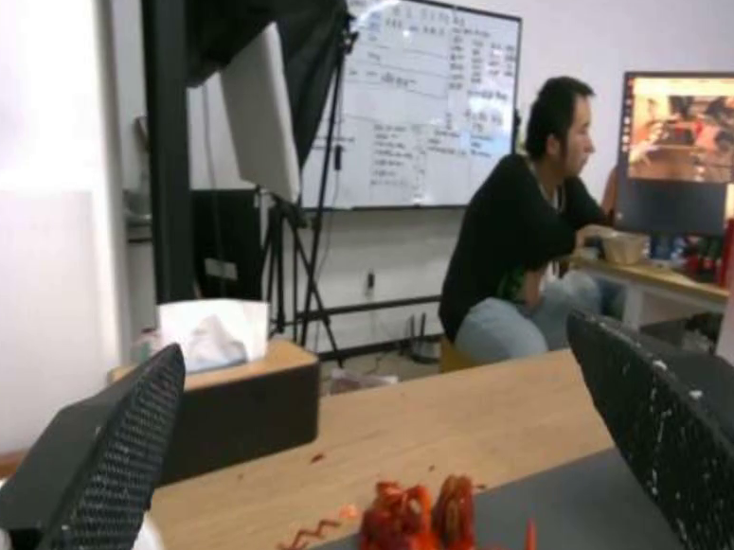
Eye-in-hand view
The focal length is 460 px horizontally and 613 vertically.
Where along the depth axis is pixel (643, 348), counting from the camera?
Answer: 0.098 m.
From this vantage point, how far off is pixel (565, 196)?
Answer: 1.885 m.
Estimate the distance between the camera and pixel (328, 511).
Answer: 0.446 m.
Distance, pixel (565, 196) to pixel (191, 461)?
Answer: 1.756 m.
Distance of pixel (399, 316) from the lens?
Answer: 3.159 m.
For this photo, is pixel (191, 461) or pixel (419, 199) closer to the camera?
Answer: Pixel (191, 461).
